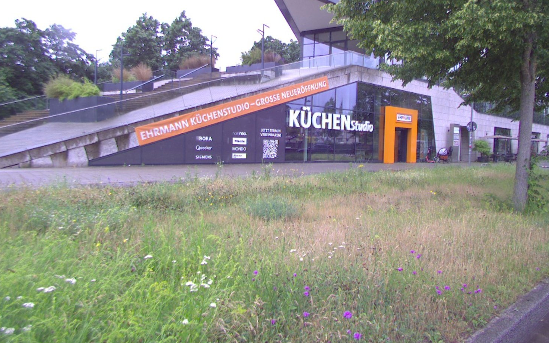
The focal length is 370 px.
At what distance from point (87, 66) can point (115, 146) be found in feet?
108

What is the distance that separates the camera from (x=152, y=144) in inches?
656

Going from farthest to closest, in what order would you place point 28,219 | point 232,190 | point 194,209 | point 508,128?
point 508,128
point 232,190
point 194,209
point 28,219

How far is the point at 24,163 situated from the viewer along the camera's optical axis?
552 inches

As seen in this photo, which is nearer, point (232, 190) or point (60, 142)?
point (232, 190)

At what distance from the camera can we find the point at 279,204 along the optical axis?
6491mm

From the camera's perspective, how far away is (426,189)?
10062mm

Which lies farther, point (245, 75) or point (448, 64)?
point (245, 75)

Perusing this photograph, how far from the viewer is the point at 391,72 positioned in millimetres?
10264

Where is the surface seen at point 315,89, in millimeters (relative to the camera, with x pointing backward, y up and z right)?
(-22050, 4737, 2481)

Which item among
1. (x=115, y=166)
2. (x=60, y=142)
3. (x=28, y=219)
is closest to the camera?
(x=28, y=219)

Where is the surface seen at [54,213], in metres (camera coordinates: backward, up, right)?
(-4.89, -0.52, -2.84)

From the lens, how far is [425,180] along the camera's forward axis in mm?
11685

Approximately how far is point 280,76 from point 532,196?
15.0 m

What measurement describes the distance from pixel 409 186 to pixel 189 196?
252 inches

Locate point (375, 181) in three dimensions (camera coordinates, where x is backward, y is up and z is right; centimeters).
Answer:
(-1122, -29, 308)

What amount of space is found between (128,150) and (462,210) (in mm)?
13483

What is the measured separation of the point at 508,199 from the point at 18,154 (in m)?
15.6

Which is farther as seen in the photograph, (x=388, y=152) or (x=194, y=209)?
(x=388, y=152)

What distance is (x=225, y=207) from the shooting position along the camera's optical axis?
264 inches

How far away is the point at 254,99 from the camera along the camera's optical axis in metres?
19.6

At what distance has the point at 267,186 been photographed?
349 inches

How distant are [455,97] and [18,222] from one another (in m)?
35.7
